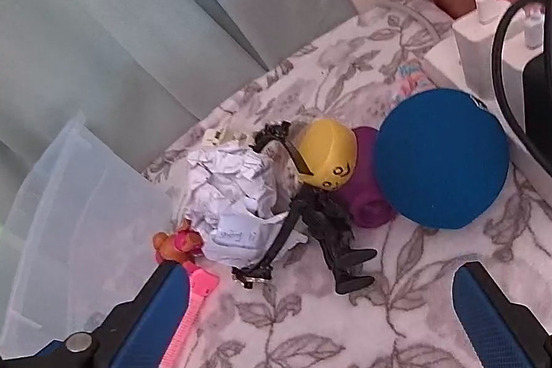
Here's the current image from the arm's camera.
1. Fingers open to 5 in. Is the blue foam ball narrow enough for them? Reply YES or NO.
YES.
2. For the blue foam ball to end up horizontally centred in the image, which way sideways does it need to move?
Left.
